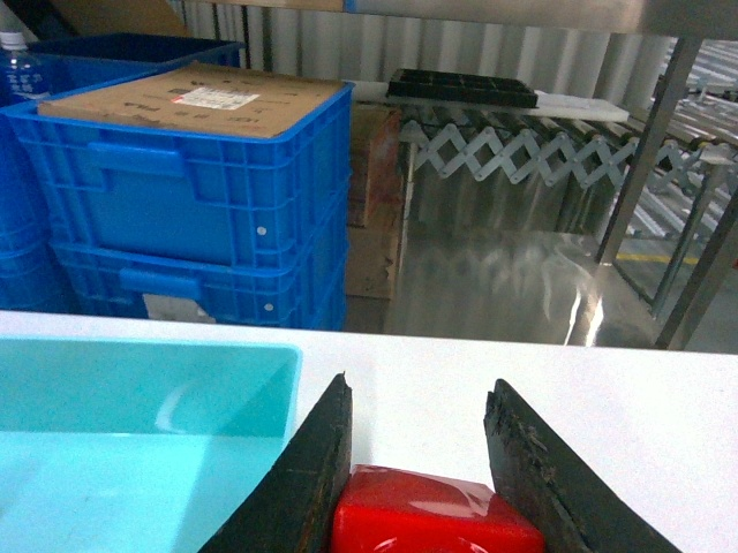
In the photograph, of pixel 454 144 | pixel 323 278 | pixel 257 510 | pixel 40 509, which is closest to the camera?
pixel 257 510

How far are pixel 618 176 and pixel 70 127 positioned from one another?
137.2 cm

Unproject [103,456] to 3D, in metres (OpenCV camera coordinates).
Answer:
(-0.223, 0.139, 0.383)

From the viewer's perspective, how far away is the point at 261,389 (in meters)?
0.375

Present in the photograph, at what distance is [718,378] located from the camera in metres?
0.524

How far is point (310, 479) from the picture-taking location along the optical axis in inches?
2.71

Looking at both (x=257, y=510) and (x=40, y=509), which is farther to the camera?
(x=40, y=509)

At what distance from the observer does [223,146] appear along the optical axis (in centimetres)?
48.3

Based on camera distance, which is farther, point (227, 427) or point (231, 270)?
point (231, 270)

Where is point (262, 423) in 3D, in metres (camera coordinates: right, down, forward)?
(-0.094, 0.115, 0.394)

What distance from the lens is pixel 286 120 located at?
58.1 centimetres

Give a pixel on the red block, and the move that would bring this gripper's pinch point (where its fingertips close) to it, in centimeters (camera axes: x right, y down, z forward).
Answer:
(432,514), offset (0.0, 1.2, -2.9)

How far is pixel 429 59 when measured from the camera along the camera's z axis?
181.6 cm

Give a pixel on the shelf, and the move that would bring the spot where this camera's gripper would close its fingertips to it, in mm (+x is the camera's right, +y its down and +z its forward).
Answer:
(663, 127), offset (669, -402, 970)

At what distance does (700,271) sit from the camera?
0.915m

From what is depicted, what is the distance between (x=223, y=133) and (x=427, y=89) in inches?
41.27

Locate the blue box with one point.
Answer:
(138, 392)

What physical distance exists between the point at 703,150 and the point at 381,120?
1004 mm

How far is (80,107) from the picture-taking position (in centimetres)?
53.4

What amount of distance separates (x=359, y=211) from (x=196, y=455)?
652mm
